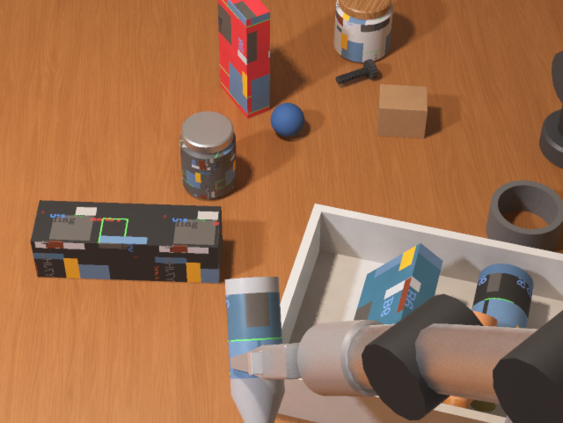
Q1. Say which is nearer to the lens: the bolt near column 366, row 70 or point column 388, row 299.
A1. point column 388, row 299

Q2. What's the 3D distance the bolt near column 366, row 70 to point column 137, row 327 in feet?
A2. about 1.8 ft

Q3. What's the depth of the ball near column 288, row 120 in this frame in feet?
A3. about 5.7 ft

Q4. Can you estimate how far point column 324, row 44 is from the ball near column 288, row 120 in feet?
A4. about 0.7 ft

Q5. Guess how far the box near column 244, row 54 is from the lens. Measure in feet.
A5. about 5.6 ft

